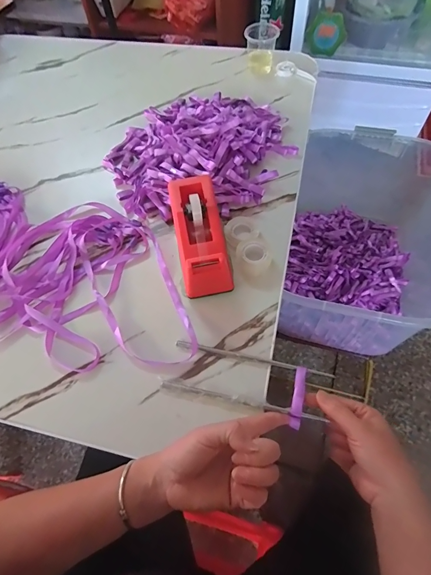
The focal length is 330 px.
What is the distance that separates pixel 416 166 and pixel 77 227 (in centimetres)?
137.4

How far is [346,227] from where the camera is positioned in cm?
92.1

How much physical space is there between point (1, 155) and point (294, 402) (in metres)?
0.657

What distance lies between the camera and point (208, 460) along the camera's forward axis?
0.301 metres

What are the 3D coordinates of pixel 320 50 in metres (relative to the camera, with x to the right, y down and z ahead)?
(0.423, -0.951, 1.331)

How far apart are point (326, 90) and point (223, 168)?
1252 mm

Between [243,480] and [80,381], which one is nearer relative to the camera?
[243,480]

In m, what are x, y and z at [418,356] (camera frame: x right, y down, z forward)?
(0.679, 0.232, 1.112)

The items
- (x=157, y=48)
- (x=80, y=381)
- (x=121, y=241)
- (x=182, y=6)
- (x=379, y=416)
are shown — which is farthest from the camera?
(x=182, y=6)

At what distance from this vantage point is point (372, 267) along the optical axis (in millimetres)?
793

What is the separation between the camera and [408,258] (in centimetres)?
81.3

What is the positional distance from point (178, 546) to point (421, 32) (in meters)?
1.820

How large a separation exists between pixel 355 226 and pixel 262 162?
506 millimetres

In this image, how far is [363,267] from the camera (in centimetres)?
78.9

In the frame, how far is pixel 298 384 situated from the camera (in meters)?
0.363

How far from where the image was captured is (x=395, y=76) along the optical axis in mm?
1334

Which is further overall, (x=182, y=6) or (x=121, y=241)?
(x=182, y=6)

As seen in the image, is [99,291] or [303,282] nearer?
[99,291]

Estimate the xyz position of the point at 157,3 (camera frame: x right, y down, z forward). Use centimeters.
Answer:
(-27.8, -135.6, 158.2)

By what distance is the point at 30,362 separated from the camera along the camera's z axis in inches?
15.81

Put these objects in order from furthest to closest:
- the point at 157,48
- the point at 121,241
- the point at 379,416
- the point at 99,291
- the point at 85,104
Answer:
the point at 157,48 → the point at 85,104 → the point at 121,241 → the point at 99,291 → the point at 379,416

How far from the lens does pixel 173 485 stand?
29.8cm

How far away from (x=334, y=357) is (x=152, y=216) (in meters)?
0.861
